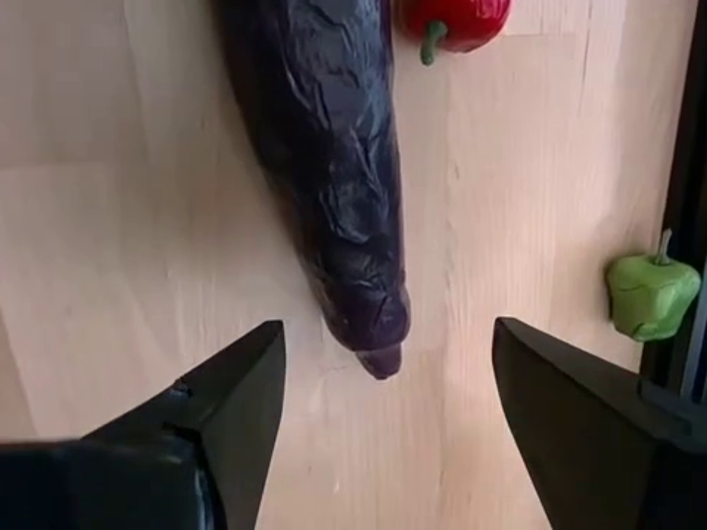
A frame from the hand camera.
Tell me the distance between the camera and the point at (364, 81). In cm, please. Answer: Around 11.0 cm
Find the depth of the small green pepper at (653, 292). In cm, please. Answer: Around 17.9 cm
How far apart, point to point, are the small green pepper at (653, 292) and the point at (149, 327)? In cm, please. Answer: Around 17.8 cm
Check whether the distance from the camera to the point at (149, 327) exceeds 10 cm. (Y/N) Answer: Y
hey which is further back, the point at (405, 121) or the point at (371, 158) Answer: The point at (405, 121)
As seen in the photo, which lies farther from the camera: the point at (299, 131) or the point at (651, 198)? Answer: The point at (651, 198)
What distance separates the point at (654, 242) from the point at (405, 121)? In cm, please. Answer: Around 12.4 cm
